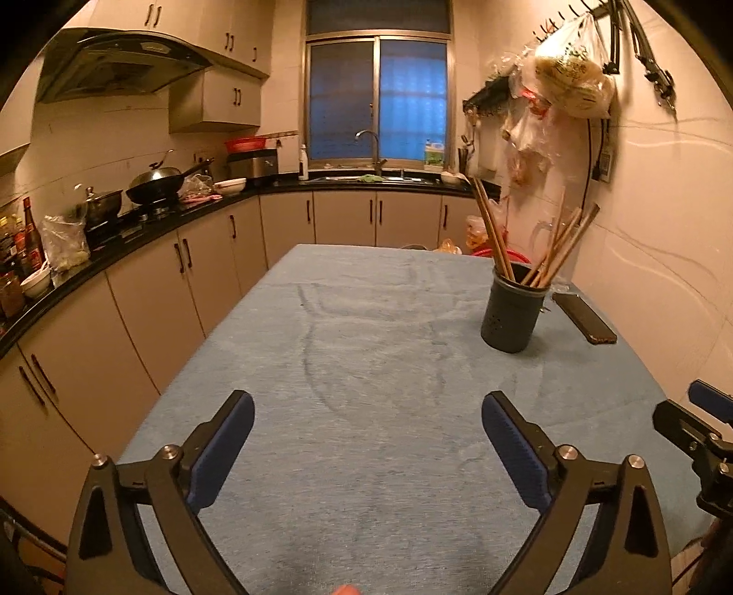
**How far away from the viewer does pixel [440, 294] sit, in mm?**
478 millimetres.

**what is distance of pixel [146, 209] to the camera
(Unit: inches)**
Estimated at 37.5 inches.

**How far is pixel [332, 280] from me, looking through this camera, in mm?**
Somewhere near 513 millimetres.

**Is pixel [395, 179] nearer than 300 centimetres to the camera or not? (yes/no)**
Yes.

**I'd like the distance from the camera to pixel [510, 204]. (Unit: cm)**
Around 123.8 centimetres.

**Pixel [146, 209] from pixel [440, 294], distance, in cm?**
~133.6 centimetres

